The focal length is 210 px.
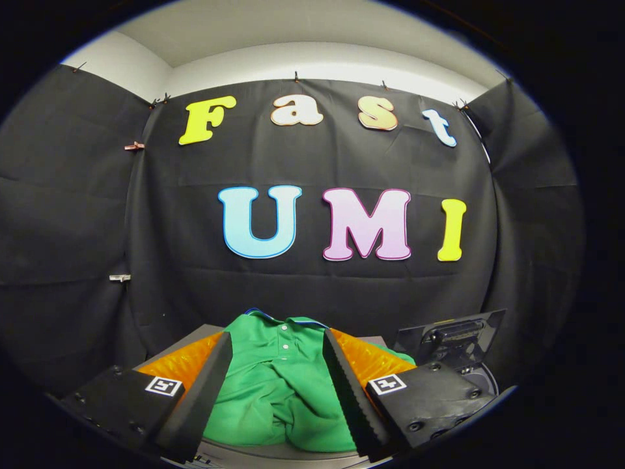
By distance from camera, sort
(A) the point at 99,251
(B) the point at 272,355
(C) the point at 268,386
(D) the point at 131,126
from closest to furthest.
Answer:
(C) the point at 268,386 < (B) the point at 272,355 < (A) the point at 99,251 < (D) the point at 131,126

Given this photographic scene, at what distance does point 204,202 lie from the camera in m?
0.780

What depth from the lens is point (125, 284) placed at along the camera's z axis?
0.678 meters

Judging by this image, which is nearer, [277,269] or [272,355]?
[272,355]

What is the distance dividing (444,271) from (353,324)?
0.502m

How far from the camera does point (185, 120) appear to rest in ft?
2.519

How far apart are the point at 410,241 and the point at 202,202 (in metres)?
0.875

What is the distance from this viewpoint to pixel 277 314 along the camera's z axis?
0.805 meters

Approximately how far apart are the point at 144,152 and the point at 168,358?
1152 millimetres

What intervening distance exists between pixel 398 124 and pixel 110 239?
1444 millimetres

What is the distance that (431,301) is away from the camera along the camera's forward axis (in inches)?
32.91

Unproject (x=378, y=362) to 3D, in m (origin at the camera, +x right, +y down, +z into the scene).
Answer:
(0.038, 0.075, 0.089)

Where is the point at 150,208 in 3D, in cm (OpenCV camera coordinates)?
(-72.7, -15.0, 75.7)

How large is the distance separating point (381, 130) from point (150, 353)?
67.12 inches

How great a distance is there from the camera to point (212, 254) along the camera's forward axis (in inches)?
30.87

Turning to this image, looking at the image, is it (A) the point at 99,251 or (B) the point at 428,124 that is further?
(B) the point at 428,124

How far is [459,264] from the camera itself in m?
0.844

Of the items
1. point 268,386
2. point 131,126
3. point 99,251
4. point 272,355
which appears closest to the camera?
point 268,386

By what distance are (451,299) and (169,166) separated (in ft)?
4.989

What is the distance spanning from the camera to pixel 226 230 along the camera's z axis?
78.6cm

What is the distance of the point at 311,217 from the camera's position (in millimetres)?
819

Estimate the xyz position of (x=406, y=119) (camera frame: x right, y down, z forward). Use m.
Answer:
(0.490, -0.644, 0.828)

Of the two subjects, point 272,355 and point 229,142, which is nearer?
point 272,355
